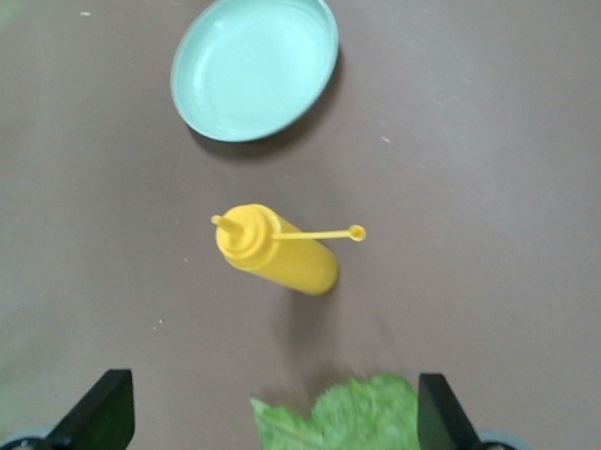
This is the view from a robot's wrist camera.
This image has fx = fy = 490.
> If fog creeps into the image from the top edge, which of the yellow squeeze bottle seen at (x=278, y=253) or the green lettuce leaf is swallowed first?
the yellow squeeze bottle
> If someone said the camera shows the green lettuce leaf on the gripper's right, would you agree or disagree?
agree
> Scanning the camera image from right to left, does the green lettuce leaf show up later than the gripper?
no
